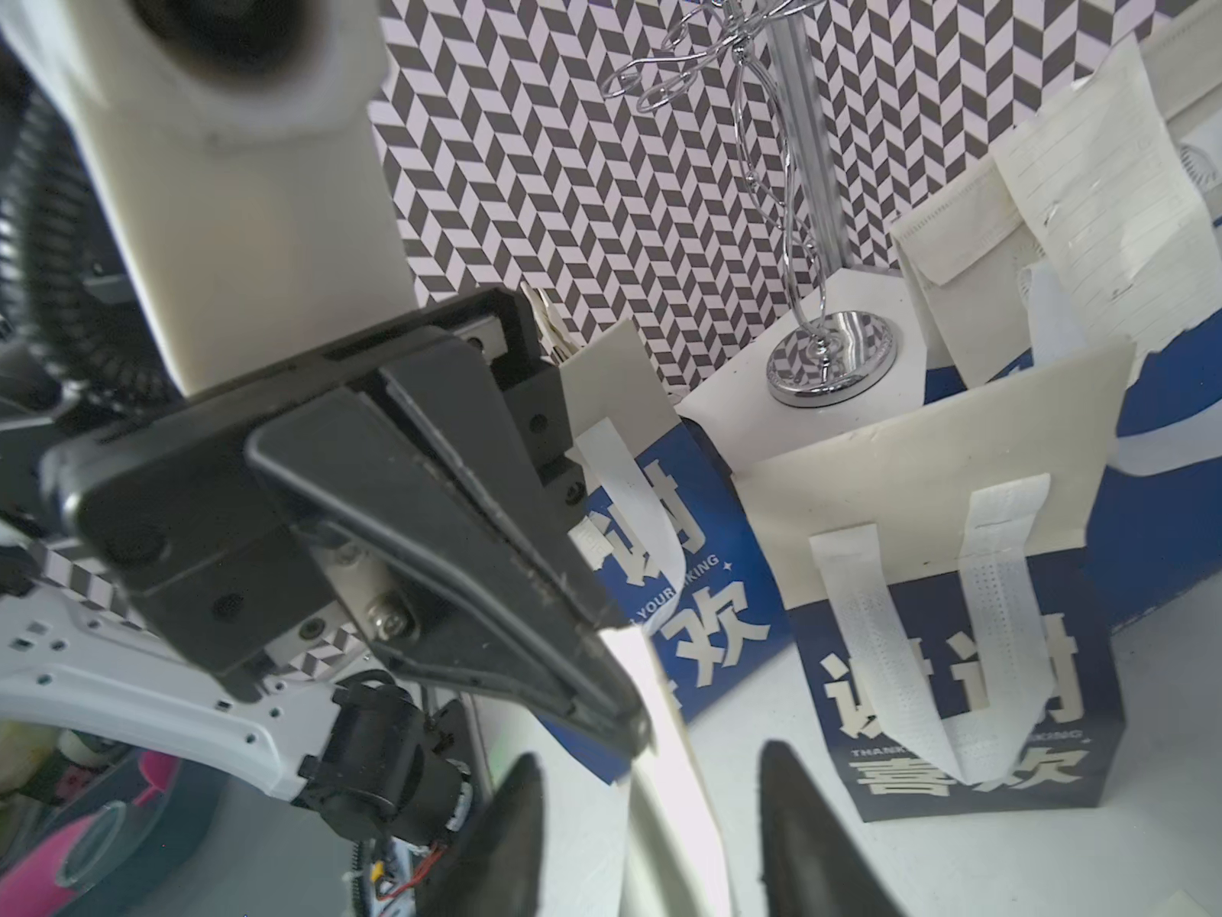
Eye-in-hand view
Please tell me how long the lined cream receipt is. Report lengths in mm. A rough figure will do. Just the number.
122
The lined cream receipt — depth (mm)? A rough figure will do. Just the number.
236
